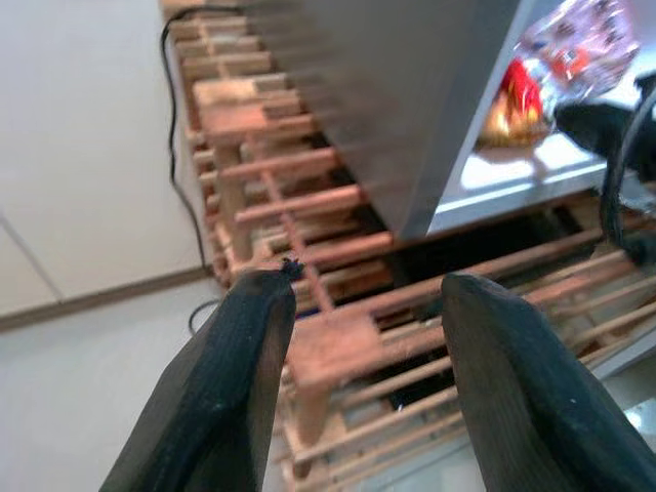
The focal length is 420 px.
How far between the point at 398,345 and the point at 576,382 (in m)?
0.181

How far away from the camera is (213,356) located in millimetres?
64

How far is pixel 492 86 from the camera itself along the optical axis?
18.9cm

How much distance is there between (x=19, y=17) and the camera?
45.2cm

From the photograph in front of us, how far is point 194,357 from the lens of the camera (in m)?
0.065

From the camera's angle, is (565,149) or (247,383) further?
(565,149)

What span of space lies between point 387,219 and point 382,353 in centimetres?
9.4

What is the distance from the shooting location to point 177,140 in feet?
2.080

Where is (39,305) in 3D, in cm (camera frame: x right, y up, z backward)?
(-56.8, -11.1, -81.0)

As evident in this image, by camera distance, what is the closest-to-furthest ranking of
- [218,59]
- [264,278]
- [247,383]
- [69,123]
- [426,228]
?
[247,383] → [264,278] → [426,228] → [218,59] → [69,123]

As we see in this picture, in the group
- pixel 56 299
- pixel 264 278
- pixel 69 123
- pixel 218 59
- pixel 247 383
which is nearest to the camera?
pixel 247 383

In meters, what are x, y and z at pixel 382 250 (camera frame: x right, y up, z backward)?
(0.035, -0.002, -0.282)

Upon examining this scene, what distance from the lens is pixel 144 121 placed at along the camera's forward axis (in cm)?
59.5

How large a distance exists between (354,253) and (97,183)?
21.27 inches

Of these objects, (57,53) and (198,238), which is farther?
(198,238)

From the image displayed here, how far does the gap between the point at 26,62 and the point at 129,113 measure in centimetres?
12.3

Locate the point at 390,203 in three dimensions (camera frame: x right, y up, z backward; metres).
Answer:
(0.038, 0.030, -0.276)

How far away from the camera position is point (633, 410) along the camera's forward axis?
2.791 feet

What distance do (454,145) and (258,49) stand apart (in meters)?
0.289

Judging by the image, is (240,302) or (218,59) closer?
(240,302)

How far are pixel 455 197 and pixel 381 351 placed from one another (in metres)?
0.108

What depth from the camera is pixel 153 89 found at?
56.4 cm

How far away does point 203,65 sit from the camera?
40.3 centimetres
